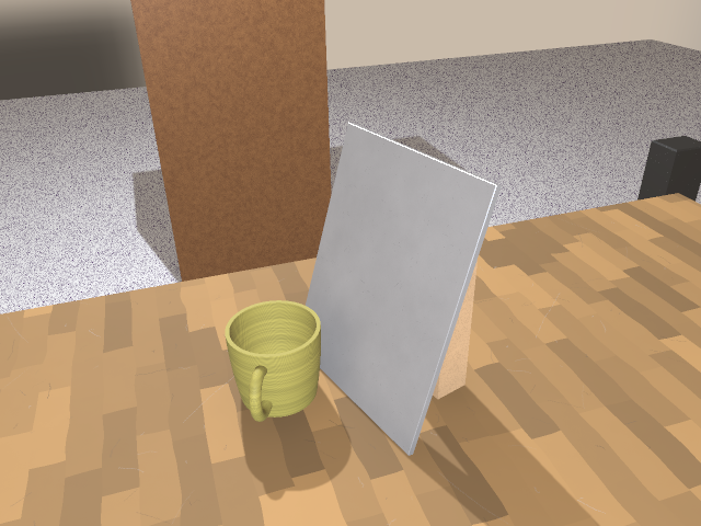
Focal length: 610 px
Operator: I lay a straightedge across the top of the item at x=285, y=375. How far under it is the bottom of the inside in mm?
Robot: around 69 millimetres
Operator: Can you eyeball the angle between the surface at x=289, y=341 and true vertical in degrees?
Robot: around 6°
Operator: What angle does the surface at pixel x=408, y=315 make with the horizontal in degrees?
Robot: around 72°
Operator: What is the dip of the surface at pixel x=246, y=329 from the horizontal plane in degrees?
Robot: around 87°
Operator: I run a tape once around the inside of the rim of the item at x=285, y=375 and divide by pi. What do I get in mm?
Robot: around 74 millimetres
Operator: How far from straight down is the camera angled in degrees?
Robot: around 60°
